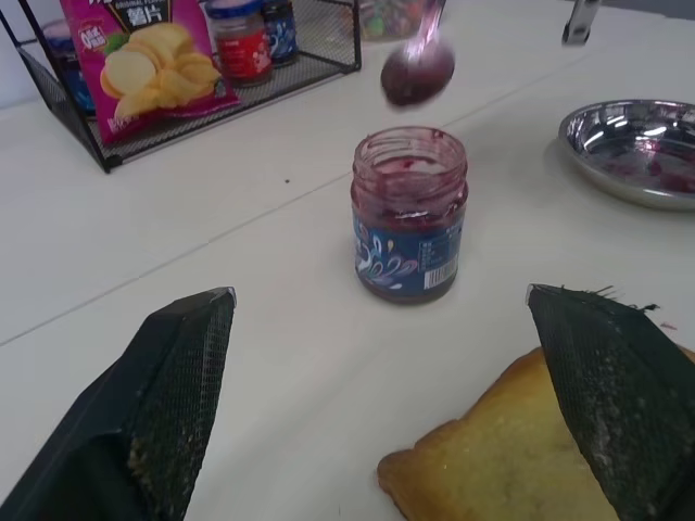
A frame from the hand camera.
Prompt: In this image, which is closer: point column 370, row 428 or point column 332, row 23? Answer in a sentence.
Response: Looking at point column 370, row 428 and point column 332, row 23, the camera sits closer to point column 370, row 428.

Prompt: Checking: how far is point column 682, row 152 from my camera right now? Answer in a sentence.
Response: The depth at point column 682, row 152 is 30.6 cm.

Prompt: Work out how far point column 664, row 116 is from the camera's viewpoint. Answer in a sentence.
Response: The estimated depth of point column 664, row 116 from the camera is 32.2 cm.

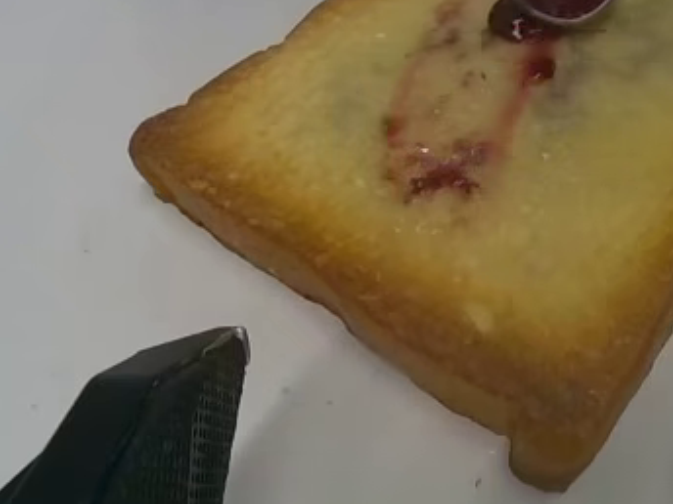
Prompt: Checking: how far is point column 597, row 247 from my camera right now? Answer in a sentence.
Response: The depth at point column 597, row 247 is 12.4 cm.

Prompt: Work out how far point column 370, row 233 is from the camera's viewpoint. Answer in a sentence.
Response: The estimated depth of point column 370, row 233 from the camera is 13.5 cm.

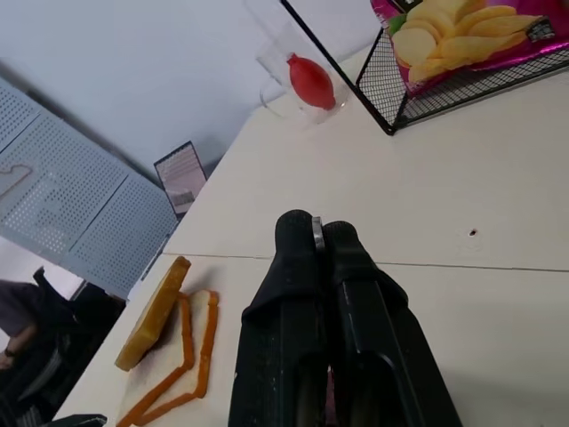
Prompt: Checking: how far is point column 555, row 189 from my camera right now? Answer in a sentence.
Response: The depth at point column 555, row 189 is 20.2 cm.

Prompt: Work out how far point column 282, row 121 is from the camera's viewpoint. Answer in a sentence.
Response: The estimated depth of point column 282, row 121 from the camera is 61.8 cm.

